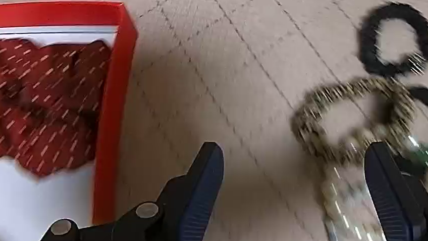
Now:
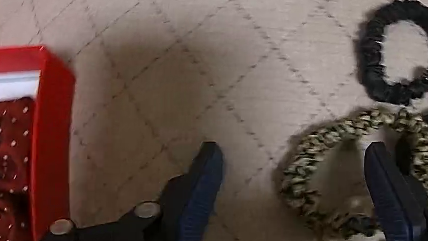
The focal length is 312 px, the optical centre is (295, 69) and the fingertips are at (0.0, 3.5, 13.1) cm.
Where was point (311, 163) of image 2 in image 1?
[319, 110]
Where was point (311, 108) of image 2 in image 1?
[321, 73]
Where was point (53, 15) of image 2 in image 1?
out of view
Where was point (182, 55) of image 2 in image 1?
[227, 25]
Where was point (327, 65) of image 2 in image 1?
[336, 44]
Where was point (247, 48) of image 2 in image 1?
[277, 25]
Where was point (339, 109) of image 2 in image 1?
[342, 76]
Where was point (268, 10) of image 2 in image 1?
[294, 0]
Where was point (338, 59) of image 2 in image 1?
[344, 41]
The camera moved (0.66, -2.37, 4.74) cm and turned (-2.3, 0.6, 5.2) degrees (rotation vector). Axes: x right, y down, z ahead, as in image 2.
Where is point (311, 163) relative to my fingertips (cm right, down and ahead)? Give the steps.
In image 1: (319, 110)
Lens distortion: small
With the camera's turn undone = (319, 110) rotated by (2.3, -0.6, -5.2) degrees = (319, 95)
Parallax in y = 95 - 163 = -68 px
Pixels from centre = 95 - 69 = 26 px
Depth = (focal length * move down - pixels from centre * move ahead) / parallax = (312 * (-2.37) - 26 * 4.74) / (-68) = (-739.44 - 123.24) / (-68) = -862.68 / (-68) = 12.7 cm
Right of the camera = (x - centre x) * depth / focal length = (311 - 295) * 12.7 / 312 = 0.7 cm
Down from the camera = (y - centre y) * depth / focal length = (163 - 69) * 12.7 / 312 = 3.8 cm
From the fingertips = (right, down, depth) - fingertips = (0.7, 3.8, 12.7) - (0.0, 3.5, 13.1) = (0.7, 0.3, -0.4) cm
Is that point where the fingertips would close? yes
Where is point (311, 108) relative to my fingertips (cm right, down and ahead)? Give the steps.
In image 1: (321, 73)
Lens distortion: small
With the camera's turn undone = (321, 73) rotated by (2.3, -0.6, -5.2) degrees = (317, 58)
Parallax in y = 58 - 108 = -50 px
Pixels from centre = 58 - 69 = -11 px
Depth = (focal length * move down - pixels from centre * move ahead) / parallax = (312 * (-2.37) - (-11) * 4.74) / (-50) = (-739.44 - (-52.14)) / (-50) = -687.3 / (-50) = 13.7 cm
Right of the camera = (x - centre x) * depth / focal length = (311 - 295) * 13.7 / 312 = 0.7 cm
Down from the camera = (y - centre y) * depth / focal length = (108 - 69) * 13.7 / 312 = 1.7 cm
From the fingertips = (right, down, depth) - fingertips = (0.7, 1.7, 13.7) - (0.0, 3.5, 13.1) = (0.7, -1.8, 0.6) cm
Is that point where the fingertips would close? maybe
